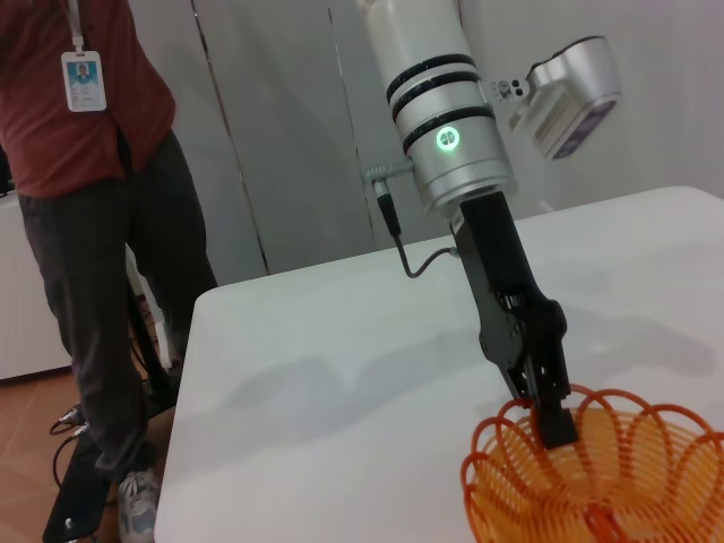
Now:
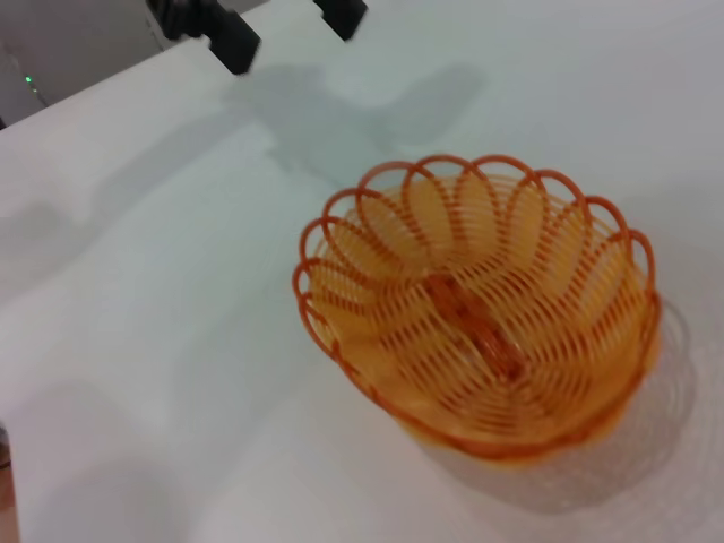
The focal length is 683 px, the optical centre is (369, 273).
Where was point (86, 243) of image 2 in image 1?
[293, 416]
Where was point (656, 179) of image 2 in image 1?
out of view
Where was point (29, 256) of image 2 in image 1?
[241, 412]
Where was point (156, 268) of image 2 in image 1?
[351, 464]
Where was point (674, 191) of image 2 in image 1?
out of view
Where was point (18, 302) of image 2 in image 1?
[222, 456]
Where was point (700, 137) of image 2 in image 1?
out of view
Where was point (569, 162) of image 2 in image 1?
out of view
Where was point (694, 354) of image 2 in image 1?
out of view
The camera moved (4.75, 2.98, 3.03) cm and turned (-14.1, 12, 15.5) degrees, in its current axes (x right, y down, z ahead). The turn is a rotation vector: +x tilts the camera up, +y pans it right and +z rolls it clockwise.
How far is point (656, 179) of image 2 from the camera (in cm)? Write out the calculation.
Same point in image 1: out of view, so can't triangulate
Depth: about 38.9 cm
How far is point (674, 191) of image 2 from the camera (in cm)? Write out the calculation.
Same point in image 1: out of view, so can't triangulate
Depth: about 37.8 cm
